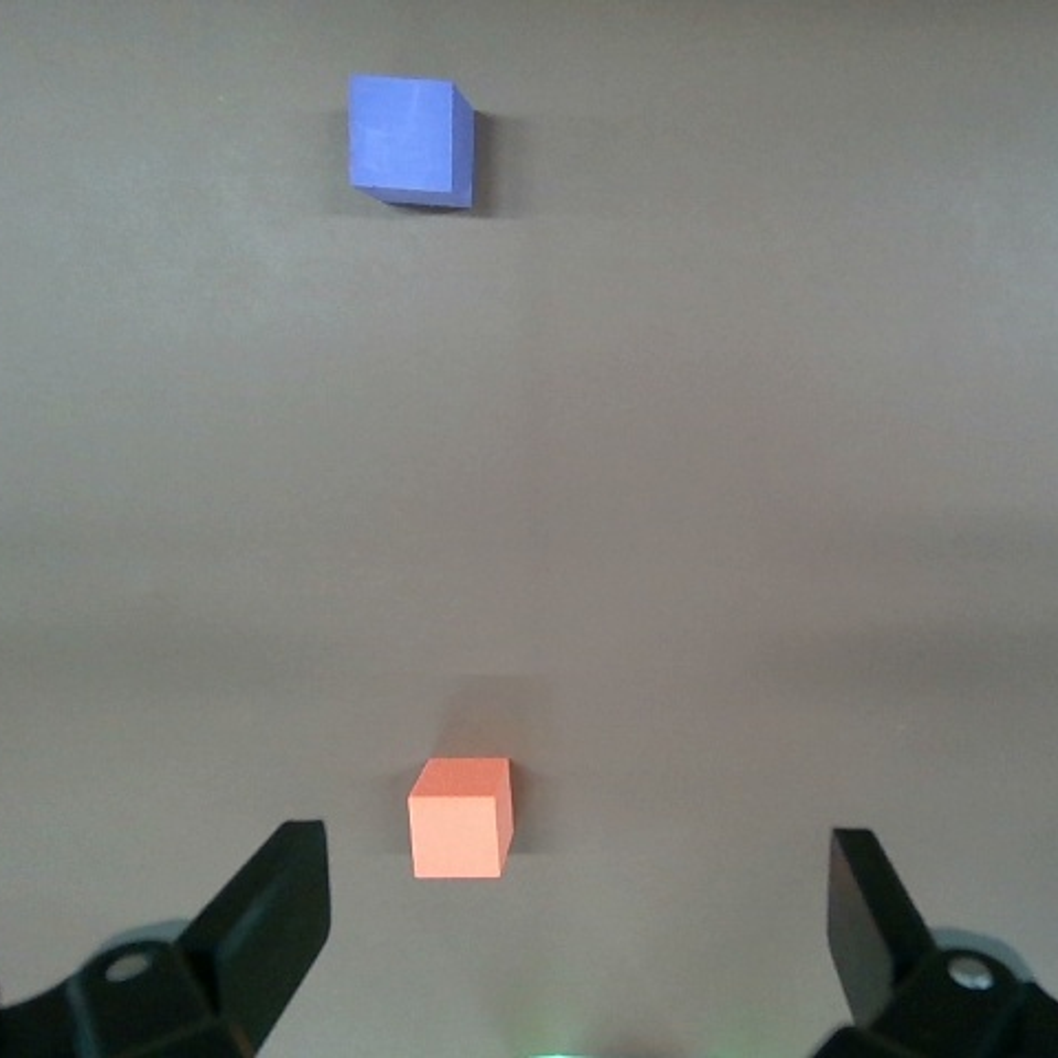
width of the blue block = 0.07 m
